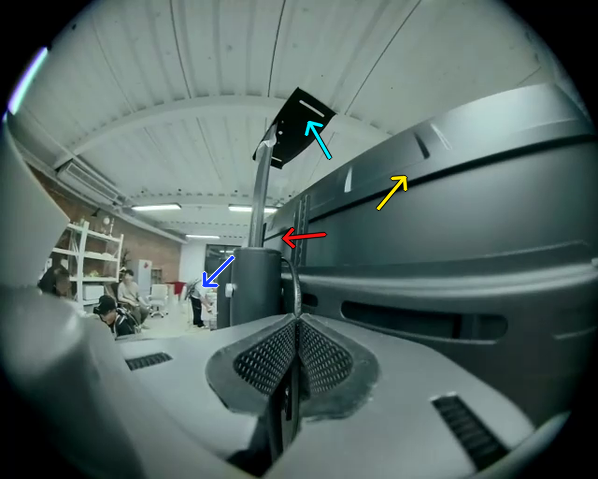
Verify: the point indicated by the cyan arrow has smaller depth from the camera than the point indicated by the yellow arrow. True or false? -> False.
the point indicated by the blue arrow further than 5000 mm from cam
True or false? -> False.
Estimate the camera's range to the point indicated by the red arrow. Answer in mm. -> 370 mm.
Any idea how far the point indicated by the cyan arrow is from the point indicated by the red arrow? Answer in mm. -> 295 mm.
